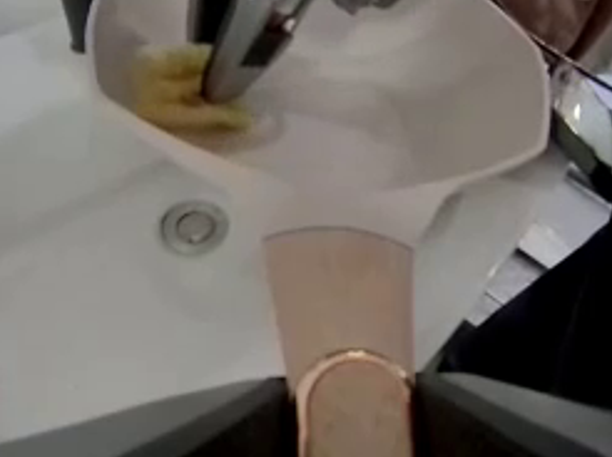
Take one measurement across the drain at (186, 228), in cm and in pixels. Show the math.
True span ≈ 5.4 cm
Opposite edges: (160, 228), (225, 228)
Span in the image = 225 − 160 = 65 px
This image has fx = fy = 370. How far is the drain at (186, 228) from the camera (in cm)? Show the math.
Distance from the camera = focal length × true span / span in the image = 370 × 5.4 / 65 = 30.7 cm
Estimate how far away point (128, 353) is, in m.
0.223
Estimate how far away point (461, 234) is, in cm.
21.9
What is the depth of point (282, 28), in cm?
19.7
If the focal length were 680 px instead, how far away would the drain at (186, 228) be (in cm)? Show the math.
Distance from the camera = focal length × true span / span in the image = 680 × 5.4 / 65 = 56.5 cm
